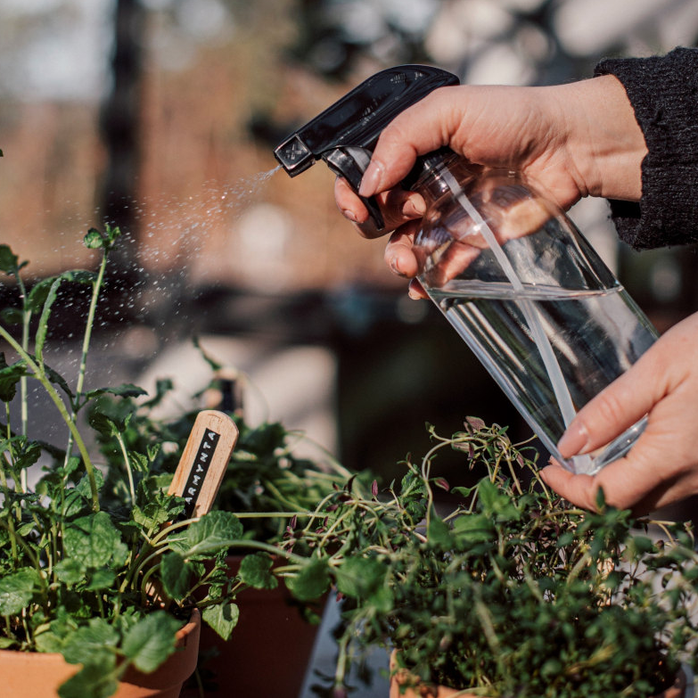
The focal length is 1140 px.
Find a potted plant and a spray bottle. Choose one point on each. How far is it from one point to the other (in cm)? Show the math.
Potted plant: pixel (517, 587), depth ≈ 45.3 cm
Spray bottle: pixel (496, 265), depth ≈ 56.2 cm
Gap across the image ≈ 13.1 cm
Depth gap = 56.2 - 45.3 = 10.9 cm
Distance = sqrt(gap across the image^2 + depth gap^2) = sqrt(13.1^2 + 10.9^2) = 17.0 cm
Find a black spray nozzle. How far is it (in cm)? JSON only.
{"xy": [358, 124], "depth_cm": 57.0}
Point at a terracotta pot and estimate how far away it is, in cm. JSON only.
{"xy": [451, 693], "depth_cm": 43.7}
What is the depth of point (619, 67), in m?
0.63
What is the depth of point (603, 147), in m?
0.67
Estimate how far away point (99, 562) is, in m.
0.46
